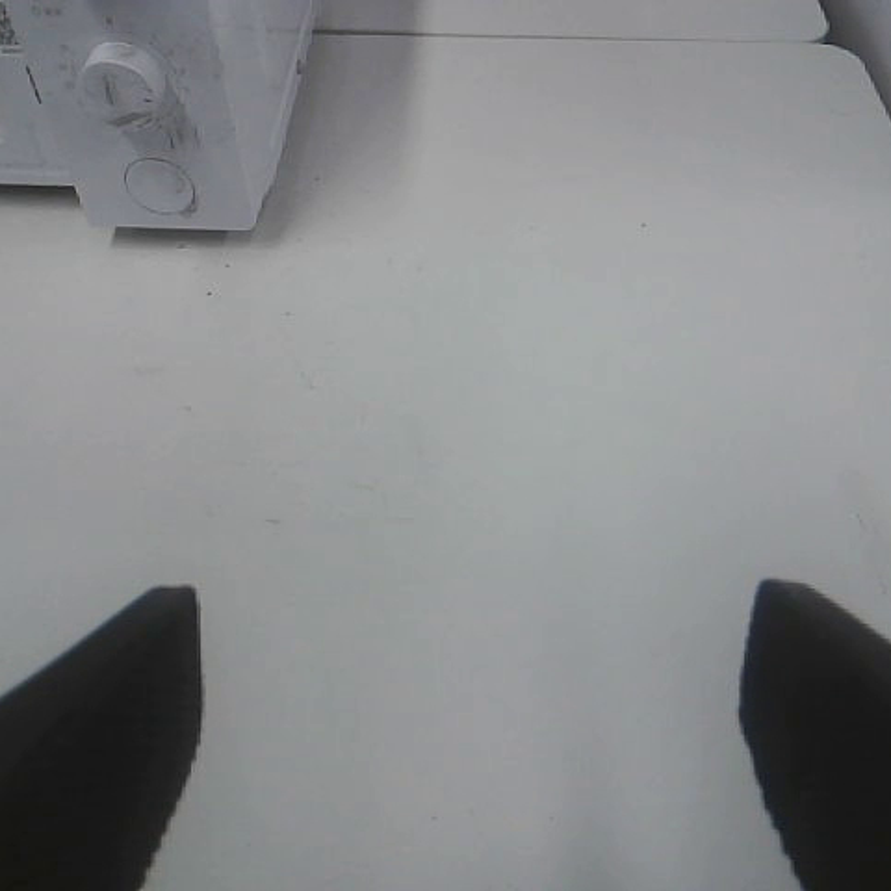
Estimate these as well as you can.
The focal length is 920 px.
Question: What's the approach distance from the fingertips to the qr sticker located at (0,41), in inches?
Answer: 14.7 in.

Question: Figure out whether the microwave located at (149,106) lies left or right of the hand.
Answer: Left.

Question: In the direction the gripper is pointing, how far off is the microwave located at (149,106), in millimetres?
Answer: 367 mm.

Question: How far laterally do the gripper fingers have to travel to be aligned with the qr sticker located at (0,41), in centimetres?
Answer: 21.3 cm to the left.

